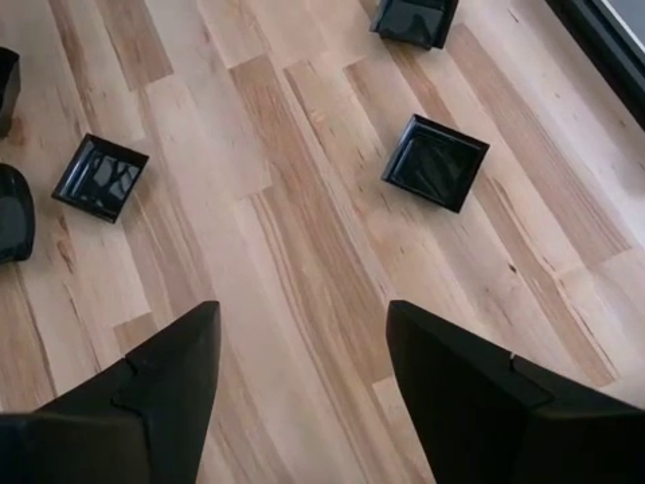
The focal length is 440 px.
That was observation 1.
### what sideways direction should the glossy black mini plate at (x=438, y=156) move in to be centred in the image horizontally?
left

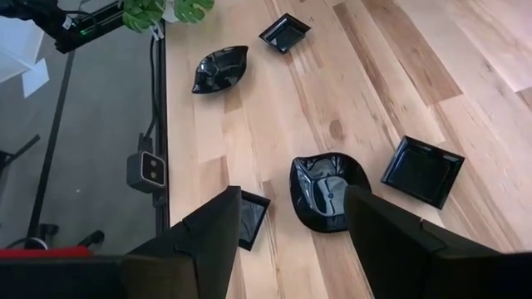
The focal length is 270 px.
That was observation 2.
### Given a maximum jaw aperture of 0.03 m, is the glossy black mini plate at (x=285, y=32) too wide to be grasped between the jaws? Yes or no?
yes

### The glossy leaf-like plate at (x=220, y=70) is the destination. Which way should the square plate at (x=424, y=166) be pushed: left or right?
left

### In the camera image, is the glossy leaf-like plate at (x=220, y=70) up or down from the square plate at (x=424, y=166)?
up

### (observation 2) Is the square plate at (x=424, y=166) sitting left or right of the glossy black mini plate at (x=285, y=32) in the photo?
right

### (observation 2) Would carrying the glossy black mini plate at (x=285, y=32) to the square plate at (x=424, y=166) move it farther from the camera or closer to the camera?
closer

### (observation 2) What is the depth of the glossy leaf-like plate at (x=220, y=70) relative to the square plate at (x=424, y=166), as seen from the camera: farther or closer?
farther

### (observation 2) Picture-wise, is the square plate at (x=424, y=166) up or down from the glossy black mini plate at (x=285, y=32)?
down

